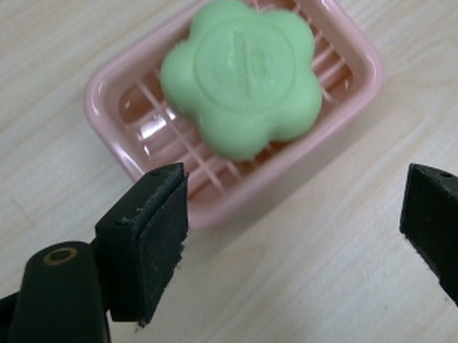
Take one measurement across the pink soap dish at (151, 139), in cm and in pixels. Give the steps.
True size ~ 12.3 cm
Opposite edges: (126, 172), (339, 5)
Size in the image = sqrt((339 - 126)**2 + (172 - 5)**2) = 271 px
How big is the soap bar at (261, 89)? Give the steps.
True size ~ 6.4 cm
Opposite edges: (194, 17), (301, 133)
Size in the image = sqrt((301 - 194)**2 + (133 - 17)**2) = 158 px
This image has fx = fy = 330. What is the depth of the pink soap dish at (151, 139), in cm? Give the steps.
Distance from the camera = focal length * true size / size in the image = 330 * 12.3 / 271 = 15.0 cm
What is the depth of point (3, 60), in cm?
16.7
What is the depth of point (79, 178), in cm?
16.2
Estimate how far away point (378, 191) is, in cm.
17.5
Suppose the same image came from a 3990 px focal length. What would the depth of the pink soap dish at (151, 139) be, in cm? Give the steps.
Distance from the camera = focal length * true size / size in the image = 3990 * 12.3 / 271 = 181.1 cm
